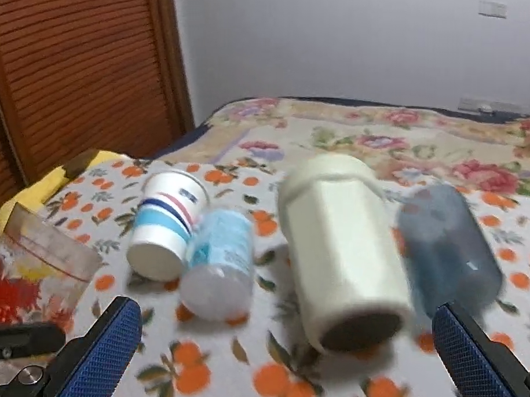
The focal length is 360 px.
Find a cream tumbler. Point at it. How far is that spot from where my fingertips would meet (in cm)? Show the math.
Where the fingertips would meet: at (290, 297), depth ≈ 12.9 cm
Cream tumbler: at (349, 276), depth ≈ 20.1 cm
Forward = object depth − fingertip depth = 20.1 − 12.9 = 7.2 cm
Right of the fingertips ≈ 3.5 cm
Down from the fingertips ≈ 0.8 cm
Distance = √(forward² + right² + down²) = √(7.2² + 3.5² + 0.8²) = 8.0 cm
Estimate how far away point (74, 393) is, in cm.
6.4
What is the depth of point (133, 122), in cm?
112.9
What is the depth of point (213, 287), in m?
0.239
